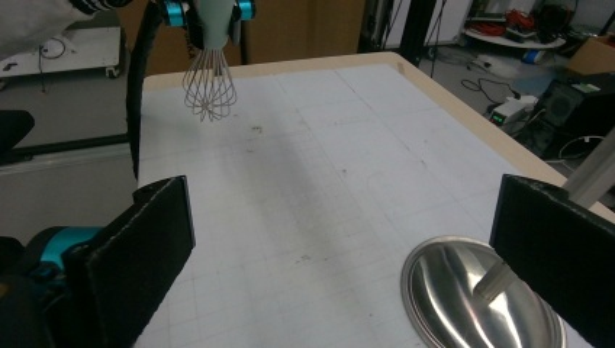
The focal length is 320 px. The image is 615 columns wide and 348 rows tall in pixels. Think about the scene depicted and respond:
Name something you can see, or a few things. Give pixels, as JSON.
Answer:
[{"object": "whisk", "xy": [208, 90]}]

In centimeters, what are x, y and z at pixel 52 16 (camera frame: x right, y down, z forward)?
(-25.9, -16.0, 31.9)

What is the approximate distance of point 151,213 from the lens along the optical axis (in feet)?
0.238

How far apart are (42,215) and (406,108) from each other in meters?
1.285

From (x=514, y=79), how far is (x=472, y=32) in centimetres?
54.4

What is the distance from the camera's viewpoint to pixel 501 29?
8.233ft

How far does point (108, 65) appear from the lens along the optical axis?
1847 millimetres

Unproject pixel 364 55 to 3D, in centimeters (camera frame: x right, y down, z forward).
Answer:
(14.2, -29.1, 77.8)

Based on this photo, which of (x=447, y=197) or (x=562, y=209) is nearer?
(x=562, y=209)

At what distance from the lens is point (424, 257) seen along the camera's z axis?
329mm

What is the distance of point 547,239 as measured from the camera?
0.244ft

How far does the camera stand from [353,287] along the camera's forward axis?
0.304m

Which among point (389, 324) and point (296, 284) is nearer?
point (389, 324)

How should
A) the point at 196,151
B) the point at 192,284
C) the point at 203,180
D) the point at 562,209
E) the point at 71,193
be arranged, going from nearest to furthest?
the point at 562,209 → the point at 192,284 → the point at 203,180 → the point at 196,151 → the point at 71,193

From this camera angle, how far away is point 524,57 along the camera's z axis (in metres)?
2.517

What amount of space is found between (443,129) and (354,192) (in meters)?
0.224

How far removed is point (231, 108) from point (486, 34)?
9.007ft

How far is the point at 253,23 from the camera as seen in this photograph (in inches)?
70.23
